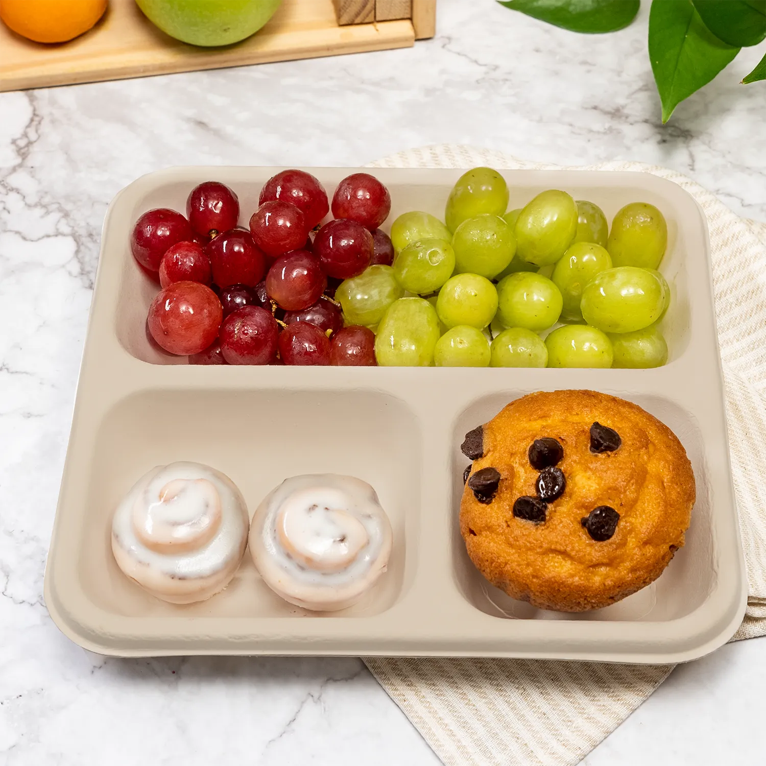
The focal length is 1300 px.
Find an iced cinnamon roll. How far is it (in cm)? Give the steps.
Position in the image: (181, 531)
Edges: (153, 594), (210, 467)
Size in pixels = sqrt((210 - 153)^2 + (594 - 467)^2) = 139 px
Real size ≈ 4.5 cm
Distance = focal length * real size / size in pixels = 1300 * 4.5 / 139 = 42.1 cm
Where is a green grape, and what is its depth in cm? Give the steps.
Position in the image: (623, 300)
Edges: (580, 307), (664, 292)
Size in pixels = sqrt((664 - 580)^2 + (307 - 292)^2) = 85 px
Real size ≈ 2.9 cm
Distance = focal length * real size / size in pixels = 1300 * 2.9 / 85 = 44.4 cm
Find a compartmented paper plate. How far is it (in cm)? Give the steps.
Position in the image: (378, 452)
Edges: (67, 457), (726, 468)
Size in pixels = sqrt((726 - 67)^2 + (468 - 457)^2) = 659 px
Real size ≈ 22.2 cm
Distance = focal length * real size / size in pixels = 1300 * 22.2 / 659 = 43.8 cm
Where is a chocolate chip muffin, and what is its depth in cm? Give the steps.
Position in the image: (575, 499)
Edges: (460, 515), (692, 482)
Size in pixels = sqrt((692 - 460)^2 + (515 - 482)^2) = 234 px
Real size ≈ 7.2 cm
Distance = focal length * real size / size in pixels = 1300 * 7.2 / 234 = 40.0 cm
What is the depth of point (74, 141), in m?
0.550
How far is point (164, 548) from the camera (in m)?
0.415
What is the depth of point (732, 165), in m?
0.544
